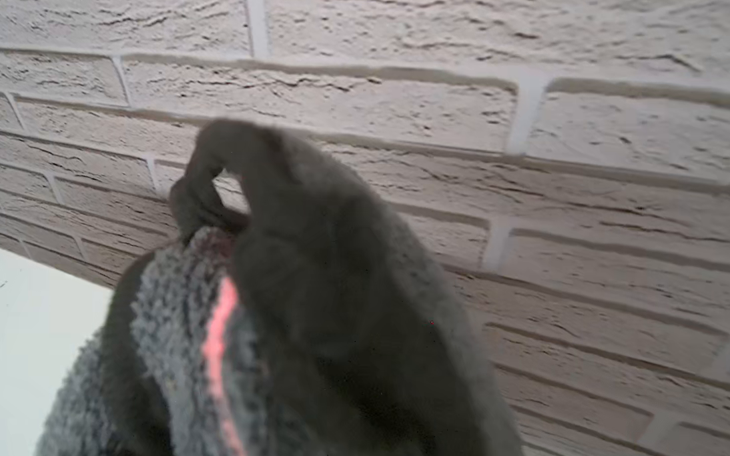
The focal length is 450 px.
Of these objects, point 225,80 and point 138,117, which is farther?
point 138,117

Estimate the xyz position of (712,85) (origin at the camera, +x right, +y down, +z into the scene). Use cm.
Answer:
(16.1, -6.2, 26.4)

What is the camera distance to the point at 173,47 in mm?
326

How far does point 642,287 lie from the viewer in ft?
1.109

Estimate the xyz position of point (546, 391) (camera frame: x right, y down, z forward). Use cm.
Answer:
(14.9, 13.2, 42.2)

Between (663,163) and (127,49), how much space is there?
1.201ft

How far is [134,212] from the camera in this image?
1.475 ft

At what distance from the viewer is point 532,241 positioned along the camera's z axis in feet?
1.115

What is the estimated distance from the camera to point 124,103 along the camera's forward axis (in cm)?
37.0

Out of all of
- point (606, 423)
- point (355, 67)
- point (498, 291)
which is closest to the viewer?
point (355, 67)

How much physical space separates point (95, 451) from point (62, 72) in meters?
0.424

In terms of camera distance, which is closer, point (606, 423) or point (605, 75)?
point (605, 75)

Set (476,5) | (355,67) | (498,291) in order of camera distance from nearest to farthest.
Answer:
(476,5)
(355,67)
(498,291)

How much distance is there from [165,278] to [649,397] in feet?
1.370

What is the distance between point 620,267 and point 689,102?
0.104m

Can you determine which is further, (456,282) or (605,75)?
(456,282)

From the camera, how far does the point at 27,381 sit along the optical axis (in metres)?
0.132

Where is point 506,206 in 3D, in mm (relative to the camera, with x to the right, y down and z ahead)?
(88, -12, 330)

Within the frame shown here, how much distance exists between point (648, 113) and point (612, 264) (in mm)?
97

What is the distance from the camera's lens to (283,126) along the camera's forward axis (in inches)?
13.39

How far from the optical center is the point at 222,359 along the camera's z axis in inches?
2.33

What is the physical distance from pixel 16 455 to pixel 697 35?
0.325 meters

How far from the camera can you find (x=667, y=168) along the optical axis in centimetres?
29.1
